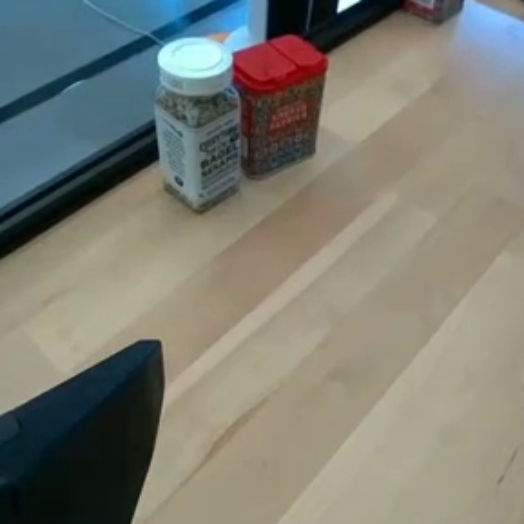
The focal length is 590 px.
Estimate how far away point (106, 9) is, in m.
2.28
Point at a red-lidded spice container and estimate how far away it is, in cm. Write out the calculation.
Position in the image: (281, 66)
Endpoints: (281, 37), (281, 169)
Size in the image = 169 - 37 = 132 px
True size ≈ 9.4 cm
Depth = focal length · true size / size in the image = 590 · 9.4 / 132 = 42.0 cm
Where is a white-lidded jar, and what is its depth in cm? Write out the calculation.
Position in the image: (196, 100)
Endpoints: (193, 38), (201, 208)
Size in the image = √((201 - 193)² + (208 - 38)²) = 170 px
True size ≈ 11.1 cm
Depth = focal length · true size / size in the image = 590 · 11.1 / 170 = 38.5 cm
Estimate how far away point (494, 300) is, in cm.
38.3
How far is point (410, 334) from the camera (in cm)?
36.2
